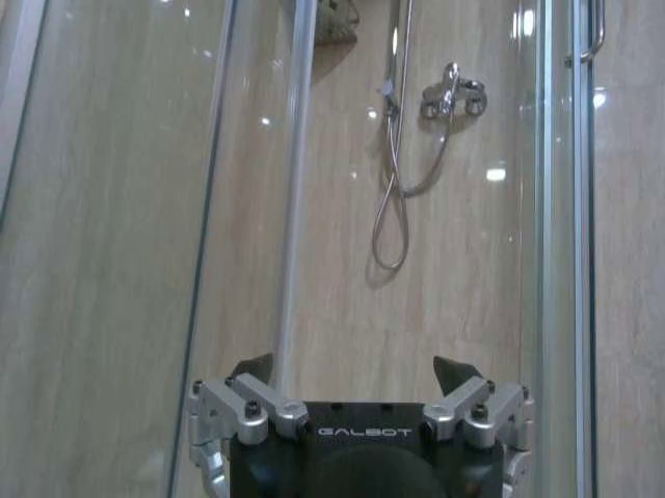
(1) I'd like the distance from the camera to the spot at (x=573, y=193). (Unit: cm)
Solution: 64.6 centimeters.
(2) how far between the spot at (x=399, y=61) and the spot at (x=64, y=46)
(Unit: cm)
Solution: 100.4 centimeters.
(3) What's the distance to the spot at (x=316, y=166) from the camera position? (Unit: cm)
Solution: 130.7 centimeters.
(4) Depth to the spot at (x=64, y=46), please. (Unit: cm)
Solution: 59.1 centimeters.
